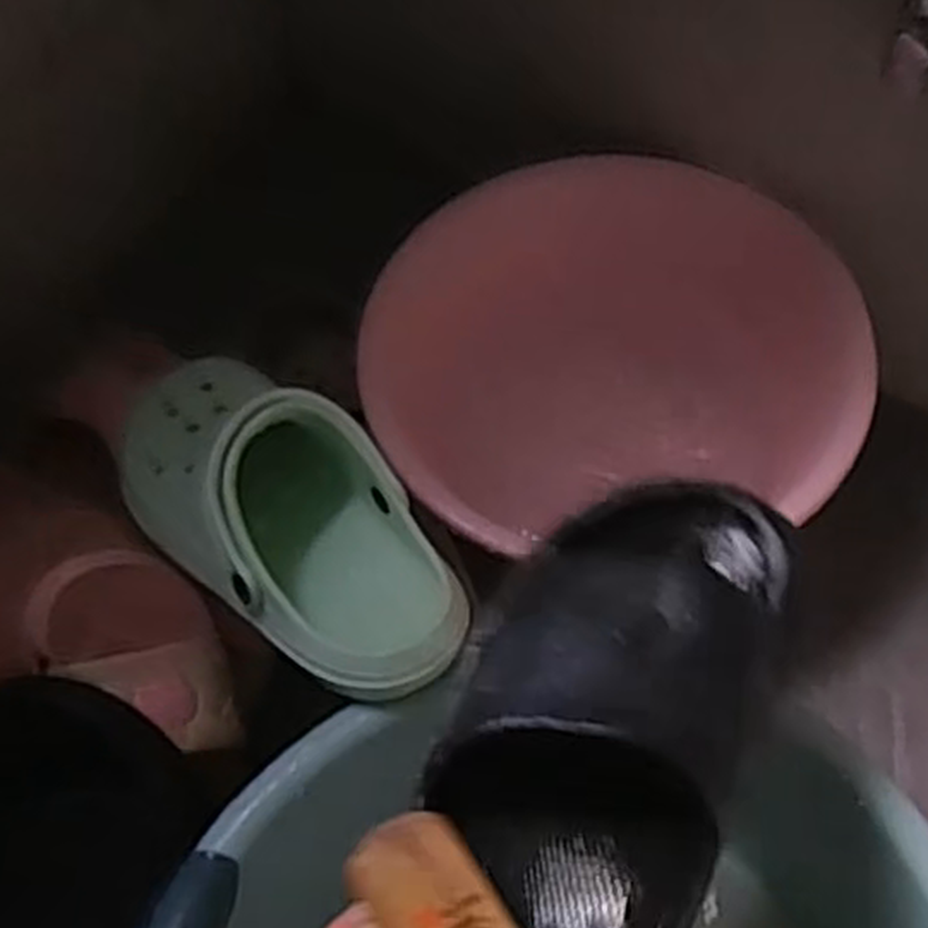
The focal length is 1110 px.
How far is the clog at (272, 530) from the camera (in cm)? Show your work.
Edges: (141, 388), (456, 658)
Physical size ≈ 21.0 cm
Size in the image = √((456 − 141)² + (658 − 388)²) = 415 px
Depth = focal length × physical size / size in the image = 1110 × 21.0 / 415 = 56.2 cm
